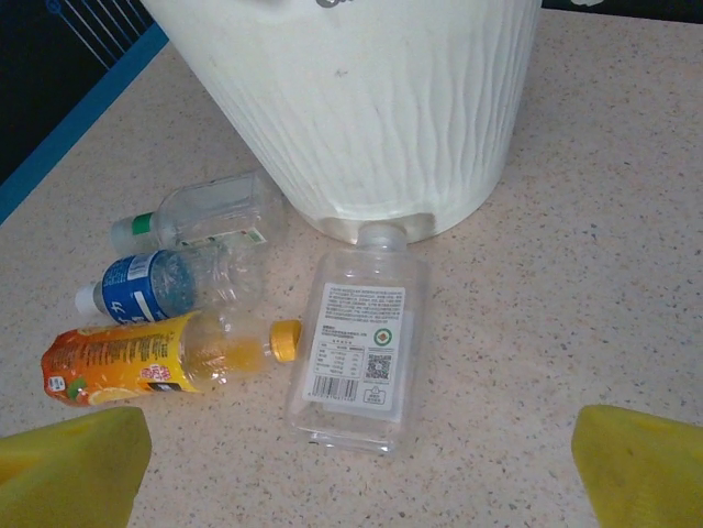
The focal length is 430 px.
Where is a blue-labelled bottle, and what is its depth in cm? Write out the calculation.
Location: (162, 285)
Edges: (76, 296), (261, 272)
Size in the image = sqrt((261 - 76)^2 + (296 - 272)^2) = 187 px
True size ≈ 16.3 cm
Depth = focal length * true size / size in the image = 430 * 16.3 / 187 = 37.5 cm
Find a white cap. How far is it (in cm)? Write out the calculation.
Location: (86, 305)
Edges: (86, 285), (88, 316)
Size in the image = sqrt((88 - 86)^2 + (316 - 285)^2) = 31 px
True size ≈ 2.7 cm
Depth = focal length * true size / size in the image = 430 * 2.7 / 31 = 37.5 cm
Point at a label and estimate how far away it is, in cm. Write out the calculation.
Location: (91, 365)
Edges: (114, 327), (124, 397)
Size in the image = sqrt((124 - 114)^2 + (397 - 327)^2) = 71 px
True size ≈ 5.4 cm
Depth = focal length * true size / size in the image = 430 * 5.4 / 71 = 32.7 cm
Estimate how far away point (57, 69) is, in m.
0.578
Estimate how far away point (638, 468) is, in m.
0.074
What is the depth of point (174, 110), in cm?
53.6
